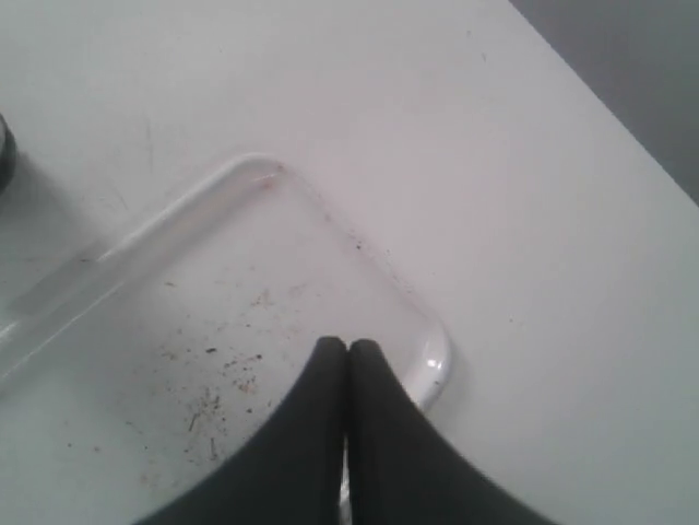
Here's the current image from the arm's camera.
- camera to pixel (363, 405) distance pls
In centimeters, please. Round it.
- Looks like 9 cm.
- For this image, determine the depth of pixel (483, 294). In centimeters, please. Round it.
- The depth is 38 cm.
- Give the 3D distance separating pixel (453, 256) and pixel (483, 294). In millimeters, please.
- About 34 mm.
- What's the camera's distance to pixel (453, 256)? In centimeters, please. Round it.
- 38 cm or so.
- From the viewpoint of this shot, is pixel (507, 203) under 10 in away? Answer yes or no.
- No
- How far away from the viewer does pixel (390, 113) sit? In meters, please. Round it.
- Pixel (390, 113) sits about 0.40 m away.
